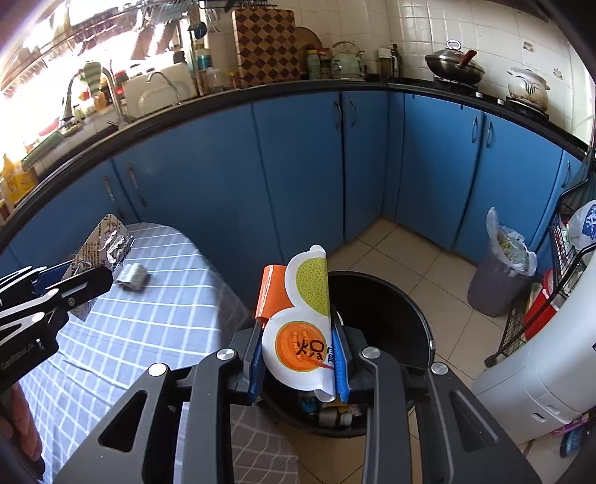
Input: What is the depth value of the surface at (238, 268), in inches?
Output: Its depth is about 29.8 inches.
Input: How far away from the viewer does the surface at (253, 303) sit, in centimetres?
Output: That's 89.0 centimetres.
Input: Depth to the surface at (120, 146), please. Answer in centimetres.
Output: The surface at (120, 146) sits about 34.8 centimetres away.
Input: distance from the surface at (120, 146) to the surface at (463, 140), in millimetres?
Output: Looks like 1137 millimetres.
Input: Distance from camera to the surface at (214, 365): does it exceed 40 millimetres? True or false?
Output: True
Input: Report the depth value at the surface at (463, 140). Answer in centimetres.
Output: Roughly 67.1 centimetres from the viewpoint.
